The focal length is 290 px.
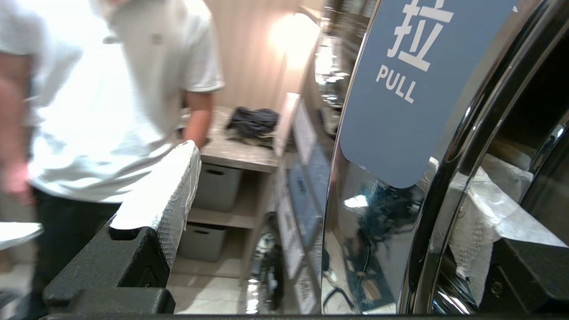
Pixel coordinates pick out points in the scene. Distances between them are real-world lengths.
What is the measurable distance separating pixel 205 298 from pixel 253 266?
1.667 feet

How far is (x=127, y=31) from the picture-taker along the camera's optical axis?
588 mm

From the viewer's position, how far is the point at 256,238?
127.7cm

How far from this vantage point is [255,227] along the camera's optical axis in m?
1.448

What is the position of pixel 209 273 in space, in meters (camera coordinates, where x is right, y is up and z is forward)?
(-0.430, -0.651, 1.660)

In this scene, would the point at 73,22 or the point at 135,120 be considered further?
the point at 135,120

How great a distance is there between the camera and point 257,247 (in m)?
1.248

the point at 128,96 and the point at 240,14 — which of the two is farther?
the point at 240,14

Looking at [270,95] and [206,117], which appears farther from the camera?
[270,95]

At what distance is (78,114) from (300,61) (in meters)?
0.948

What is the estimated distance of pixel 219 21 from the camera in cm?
136.6

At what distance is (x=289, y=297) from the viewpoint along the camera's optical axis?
0.769 meters

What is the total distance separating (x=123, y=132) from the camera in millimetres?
676

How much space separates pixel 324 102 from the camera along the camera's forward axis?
711mm

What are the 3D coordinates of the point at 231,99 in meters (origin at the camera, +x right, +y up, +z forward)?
(-0.292, 0.331, 1.586)

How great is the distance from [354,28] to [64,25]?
0.587 m
